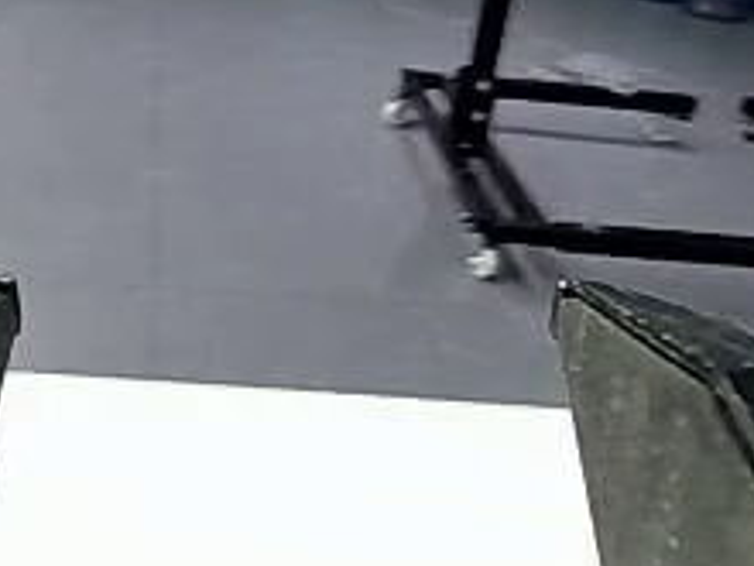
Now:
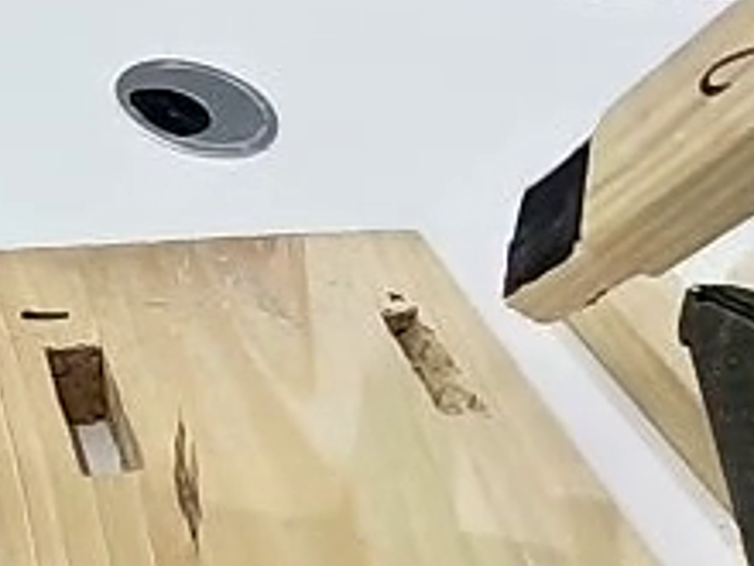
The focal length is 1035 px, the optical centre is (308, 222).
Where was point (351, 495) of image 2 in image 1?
out of view
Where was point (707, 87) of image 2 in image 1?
out of view
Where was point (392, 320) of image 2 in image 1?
out of view
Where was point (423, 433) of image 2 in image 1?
out of view
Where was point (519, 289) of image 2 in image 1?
out of view
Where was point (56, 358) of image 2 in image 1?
out of view
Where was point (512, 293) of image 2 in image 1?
out of view
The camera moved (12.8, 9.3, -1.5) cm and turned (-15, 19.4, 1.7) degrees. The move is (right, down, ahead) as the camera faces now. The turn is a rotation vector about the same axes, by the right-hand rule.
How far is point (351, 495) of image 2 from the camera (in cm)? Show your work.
Same point in image 1: out of view, so can't triangulate
Depth by eye ~ 22.2 cm
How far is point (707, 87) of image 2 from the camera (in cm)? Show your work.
Same point in image 1: out of view, so can't triangulate
Depth by eye ~ 18.8 cm
